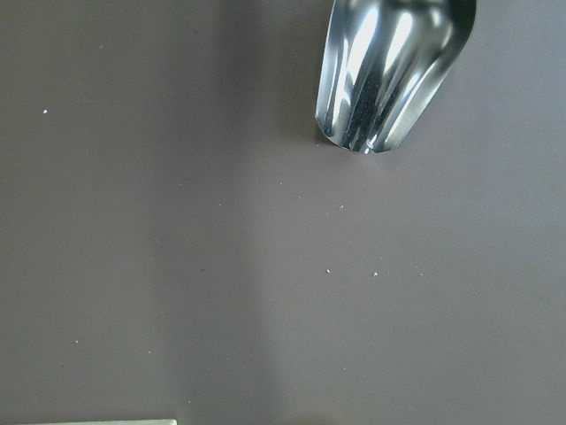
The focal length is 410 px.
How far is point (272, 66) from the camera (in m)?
0.33
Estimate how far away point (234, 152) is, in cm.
33.7
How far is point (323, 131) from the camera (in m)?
0.32
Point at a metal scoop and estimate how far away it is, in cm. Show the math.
Location: (389, 72)
Edges: (322, 61), (442, 80)
Size in the image = sqrt((442 - 322)**2 + (80 - 61)**2) = 121 px
Physical size ~ 8.9 cm
Depth = focal length * physical size / size in the image = 410 * 8.9 / 121 = 30.2 cm
